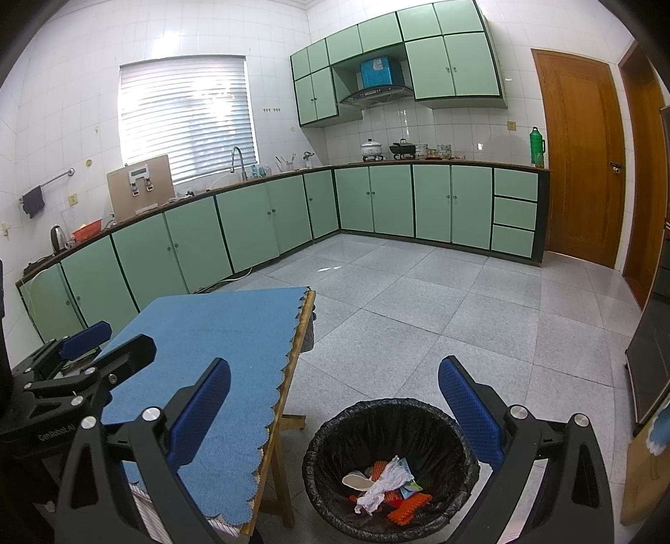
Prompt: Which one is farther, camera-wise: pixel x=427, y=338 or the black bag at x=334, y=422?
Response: Pixel x=427, y=338

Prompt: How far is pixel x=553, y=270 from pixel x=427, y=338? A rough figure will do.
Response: Approximately 1.42 m

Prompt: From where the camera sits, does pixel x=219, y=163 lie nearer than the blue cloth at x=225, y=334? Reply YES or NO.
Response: NO

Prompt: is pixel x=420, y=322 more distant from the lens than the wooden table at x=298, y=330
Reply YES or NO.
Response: YES

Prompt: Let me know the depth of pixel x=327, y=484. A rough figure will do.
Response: Approximately 0.39 m

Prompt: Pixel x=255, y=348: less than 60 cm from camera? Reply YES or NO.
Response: YES

